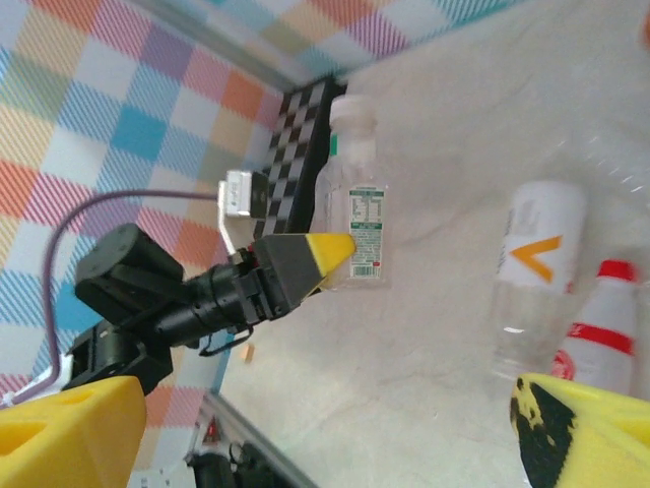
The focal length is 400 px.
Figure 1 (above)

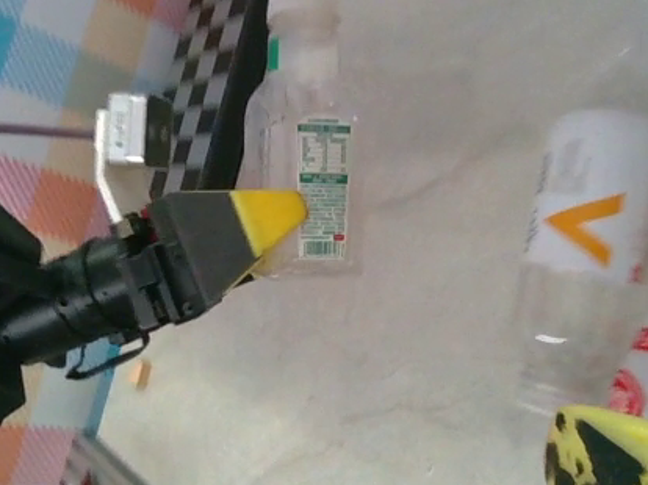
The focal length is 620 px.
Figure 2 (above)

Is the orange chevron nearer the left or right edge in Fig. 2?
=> right
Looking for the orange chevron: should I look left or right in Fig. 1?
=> right
